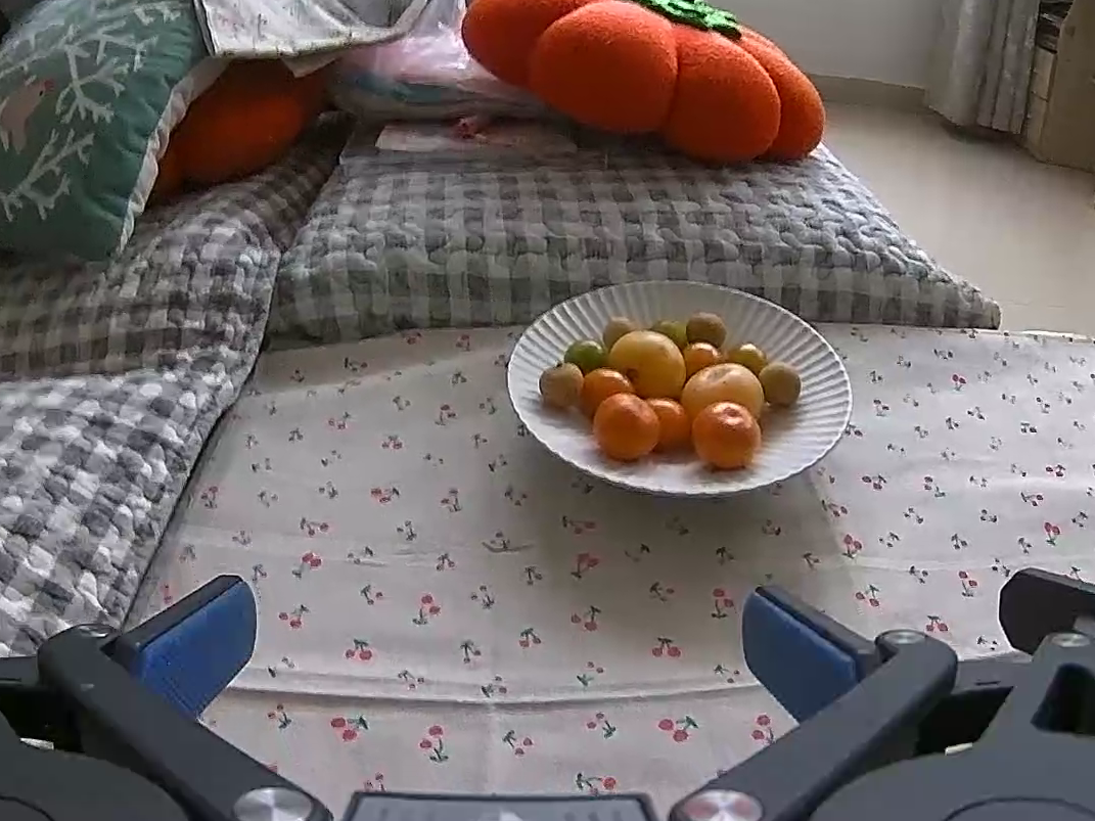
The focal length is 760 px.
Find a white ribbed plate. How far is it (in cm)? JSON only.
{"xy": [804, 435], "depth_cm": 42.0}
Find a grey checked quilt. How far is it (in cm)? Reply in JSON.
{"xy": [406, 240], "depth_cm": 56.5}
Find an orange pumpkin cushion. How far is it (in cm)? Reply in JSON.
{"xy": [616, 51], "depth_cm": 57.7}
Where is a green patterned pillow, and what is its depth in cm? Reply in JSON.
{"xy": [42, 163], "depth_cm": 52.0}
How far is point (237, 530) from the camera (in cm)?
43.1
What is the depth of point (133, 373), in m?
0.49
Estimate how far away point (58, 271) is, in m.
0.57
